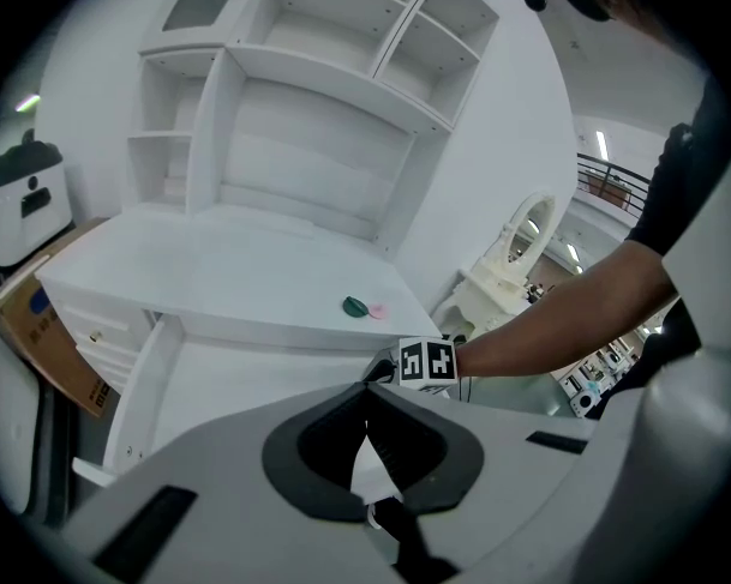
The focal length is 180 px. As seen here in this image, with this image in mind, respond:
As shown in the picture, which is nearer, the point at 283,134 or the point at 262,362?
the point at 262,362

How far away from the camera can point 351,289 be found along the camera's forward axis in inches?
17.15

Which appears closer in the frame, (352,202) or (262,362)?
(262,362)

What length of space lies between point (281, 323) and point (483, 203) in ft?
3.915

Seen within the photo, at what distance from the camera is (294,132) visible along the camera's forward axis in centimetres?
52.0

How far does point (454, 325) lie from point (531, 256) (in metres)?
0.989

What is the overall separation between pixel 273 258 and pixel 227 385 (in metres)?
0.294

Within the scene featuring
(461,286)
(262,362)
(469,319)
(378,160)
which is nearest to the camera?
(262,362)

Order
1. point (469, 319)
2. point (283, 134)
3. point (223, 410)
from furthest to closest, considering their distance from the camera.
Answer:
point (469, 319), point (283, 134), point (223, 410)

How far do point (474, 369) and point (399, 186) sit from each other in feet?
2.401

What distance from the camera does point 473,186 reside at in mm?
828

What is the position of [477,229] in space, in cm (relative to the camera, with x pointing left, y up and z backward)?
(-70.8, 39.7, -102.0)

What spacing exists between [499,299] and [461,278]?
1.036 ft

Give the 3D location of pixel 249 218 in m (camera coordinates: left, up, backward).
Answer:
(0.399, 0.253, -0.537)

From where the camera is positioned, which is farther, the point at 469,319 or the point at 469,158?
the point at 469,319

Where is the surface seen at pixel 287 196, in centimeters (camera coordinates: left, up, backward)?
(31.5, 39.1, -65.4)

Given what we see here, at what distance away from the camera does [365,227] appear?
814 mm

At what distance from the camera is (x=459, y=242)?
41.09 inches

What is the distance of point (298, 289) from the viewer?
357mm

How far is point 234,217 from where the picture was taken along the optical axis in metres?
0.507

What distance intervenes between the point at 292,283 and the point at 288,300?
0.184ft

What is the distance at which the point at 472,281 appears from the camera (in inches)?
43.64

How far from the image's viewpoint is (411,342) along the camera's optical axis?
27.0cm
